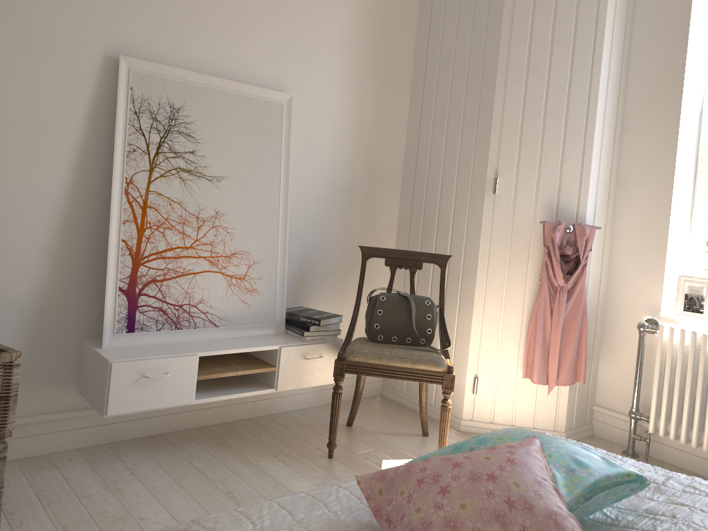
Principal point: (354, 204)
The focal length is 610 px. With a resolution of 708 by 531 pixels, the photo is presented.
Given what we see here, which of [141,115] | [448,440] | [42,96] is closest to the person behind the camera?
[42,96]

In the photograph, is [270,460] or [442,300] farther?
[442,300]

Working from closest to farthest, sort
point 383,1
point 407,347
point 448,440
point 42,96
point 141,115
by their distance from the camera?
point 42,96
point 141,115
point 407,347
point 448,440
point 383,1

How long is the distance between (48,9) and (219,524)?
2014 mm

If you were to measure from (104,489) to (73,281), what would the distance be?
0.79 metres

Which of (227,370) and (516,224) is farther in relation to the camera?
(516,224)

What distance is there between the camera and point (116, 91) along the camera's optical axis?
250cm

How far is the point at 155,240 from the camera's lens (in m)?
2.53

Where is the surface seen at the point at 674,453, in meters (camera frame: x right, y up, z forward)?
(1.55, -1.20, 2.94)

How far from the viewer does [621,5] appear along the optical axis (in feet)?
10.4

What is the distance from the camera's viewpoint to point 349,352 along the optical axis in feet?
8.70

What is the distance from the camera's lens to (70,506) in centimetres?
204

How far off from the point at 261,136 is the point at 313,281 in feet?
2.71

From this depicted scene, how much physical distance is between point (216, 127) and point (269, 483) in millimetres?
1502

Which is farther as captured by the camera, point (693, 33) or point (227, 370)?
point (693, 33)

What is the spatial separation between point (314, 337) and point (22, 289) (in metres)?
1.24

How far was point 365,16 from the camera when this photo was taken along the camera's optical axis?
10.9ft

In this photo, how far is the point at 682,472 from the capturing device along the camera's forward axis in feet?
9.39

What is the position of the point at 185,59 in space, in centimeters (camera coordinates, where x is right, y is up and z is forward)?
(-74, 63, 268)

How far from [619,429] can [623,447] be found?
0.29 feet

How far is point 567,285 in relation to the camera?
120 inches

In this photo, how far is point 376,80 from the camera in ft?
11.2

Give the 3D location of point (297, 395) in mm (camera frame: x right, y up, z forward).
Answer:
(-294, -996, 3179)
